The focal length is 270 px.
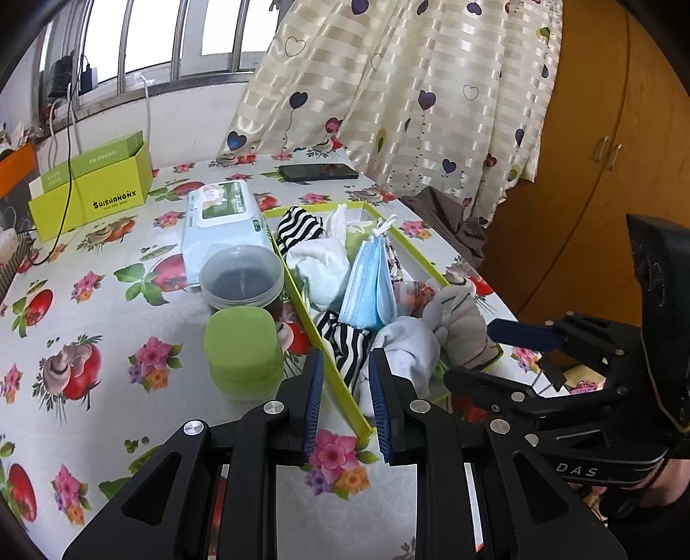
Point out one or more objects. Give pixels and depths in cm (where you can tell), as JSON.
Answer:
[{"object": "tabletop", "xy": [108, 310]}, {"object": "striped sock", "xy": [345, 345], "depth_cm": 20.1}, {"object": "white sock", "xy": [410, 349], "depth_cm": 17.7}, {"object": "grey sock", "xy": [464, 323], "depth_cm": 21.1}, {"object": "blue face mask", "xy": [367, 284], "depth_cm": 22.1}, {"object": "green-rimmed tray", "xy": [318, 341]}]

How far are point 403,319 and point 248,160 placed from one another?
0.562m

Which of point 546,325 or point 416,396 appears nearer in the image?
point 416,396

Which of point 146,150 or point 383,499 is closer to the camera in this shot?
point 383,499

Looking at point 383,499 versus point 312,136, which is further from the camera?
point 312,136

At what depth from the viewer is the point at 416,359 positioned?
176 mm

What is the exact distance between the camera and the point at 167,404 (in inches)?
6.43

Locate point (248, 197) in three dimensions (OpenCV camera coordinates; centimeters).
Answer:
(-11.0, -10.7, 28.1)

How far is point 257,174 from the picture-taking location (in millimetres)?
497

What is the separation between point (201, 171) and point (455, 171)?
74.5 cm

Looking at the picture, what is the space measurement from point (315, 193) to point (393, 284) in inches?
11.29

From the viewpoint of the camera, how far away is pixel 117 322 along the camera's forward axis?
201mm

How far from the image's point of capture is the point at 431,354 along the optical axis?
0.183m

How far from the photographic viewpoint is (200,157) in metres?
0.513

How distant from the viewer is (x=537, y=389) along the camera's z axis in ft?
0.726

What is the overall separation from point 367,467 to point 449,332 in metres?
0.130

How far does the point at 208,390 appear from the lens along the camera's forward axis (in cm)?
18.2

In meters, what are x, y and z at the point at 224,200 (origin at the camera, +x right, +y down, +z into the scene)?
(-0.133, -0.099, 0.264)
